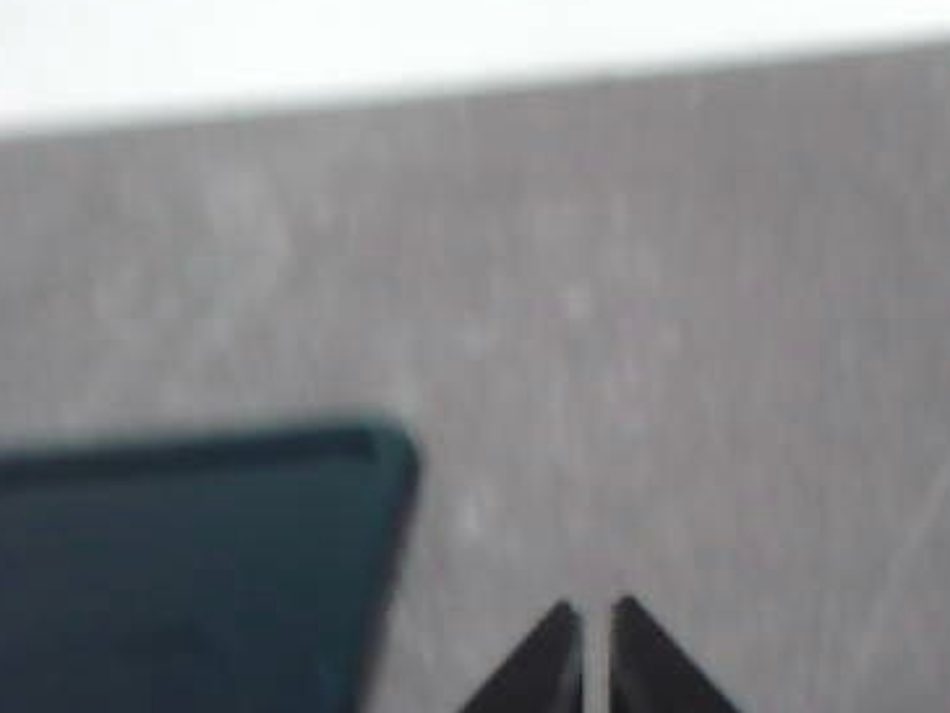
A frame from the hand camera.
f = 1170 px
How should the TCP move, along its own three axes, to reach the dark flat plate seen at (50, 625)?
It's 16.2 centimetres left, 13.2 centimetres down and 19.8 centimetres forward.
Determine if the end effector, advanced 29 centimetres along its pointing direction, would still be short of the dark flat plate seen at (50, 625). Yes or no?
No.
